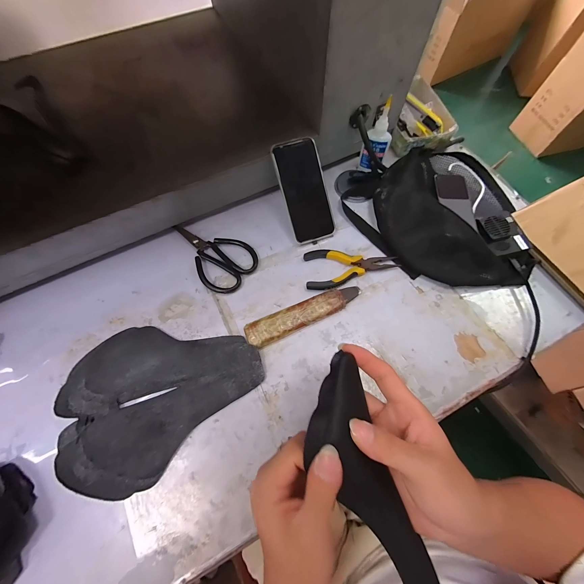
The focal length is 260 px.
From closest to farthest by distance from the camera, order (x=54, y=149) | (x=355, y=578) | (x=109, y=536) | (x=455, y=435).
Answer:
(x=109, y=536), (x=355, y=578), (x=54, y=149), (x=455, y=435)

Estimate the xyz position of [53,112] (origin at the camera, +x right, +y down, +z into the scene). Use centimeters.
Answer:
(-43.7, -33.0, 46.9)

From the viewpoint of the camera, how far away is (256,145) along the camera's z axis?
448 mm

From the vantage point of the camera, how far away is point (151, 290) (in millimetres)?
431

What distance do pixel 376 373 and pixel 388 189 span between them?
0.335 metres

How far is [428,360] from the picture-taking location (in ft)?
1.242

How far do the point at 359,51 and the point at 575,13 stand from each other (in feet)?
7.535

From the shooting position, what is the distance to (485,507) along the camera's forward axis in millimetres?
211

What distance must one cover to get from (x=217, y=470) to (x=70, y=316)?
0.338 m

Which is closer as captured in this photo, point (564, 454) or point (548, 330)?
point (548, 330)

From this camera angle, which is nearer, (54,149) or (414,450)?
(414,450)

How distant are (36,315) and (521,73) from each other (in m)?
2.969

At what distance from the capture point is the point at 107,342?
0.393 metres

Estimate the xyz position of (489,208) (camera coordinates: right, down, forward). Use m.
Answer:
(0.376, -0.159, 0.486)

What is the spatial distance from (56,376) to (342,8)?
61.7 cm

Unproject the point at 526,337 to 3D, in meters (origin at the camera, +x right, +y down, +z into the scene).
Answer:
(0.349, 0.068, 0.381)

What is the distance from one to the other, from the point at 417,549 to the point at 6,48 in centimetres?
109.3

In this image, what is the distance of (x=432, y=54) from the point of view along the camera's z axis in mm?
1740

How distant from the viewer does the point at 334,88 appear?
1.248 feet

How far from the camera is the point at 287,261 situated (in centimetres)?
44.7

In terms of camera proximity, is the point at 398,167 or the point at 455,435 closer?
the point at 398,167

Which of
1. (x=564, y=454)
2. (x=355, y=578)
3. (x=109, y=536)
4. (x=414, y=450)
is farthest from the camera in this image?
(x=564, y=454)

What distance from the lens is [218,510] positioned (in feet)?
1.021
